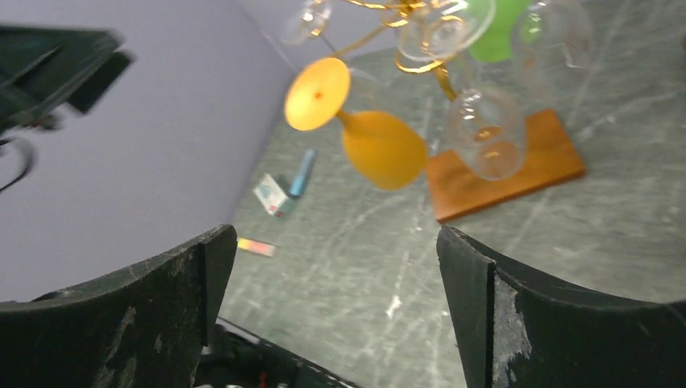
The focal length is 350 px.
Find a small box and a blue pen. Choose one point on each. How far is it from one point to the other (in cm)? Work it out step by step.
Small box: at (277, 202), depth: about 76.4 cm
Blue pen: at (296, 190), depth: about 77.8 cm
Difference in the image plane: about 4.7 cm
Depth difference = 77.8 - 76.4 = 1.4 cm
Distance = sqrt(difference in the image plane^2 + depth difference^2) = sqrt(4.7^2 + 1.4^2) = 4.9 cm
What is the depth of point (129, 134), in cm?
72.1
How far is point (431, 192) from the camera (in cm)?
57.6
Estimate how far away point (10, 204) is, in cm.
58.5
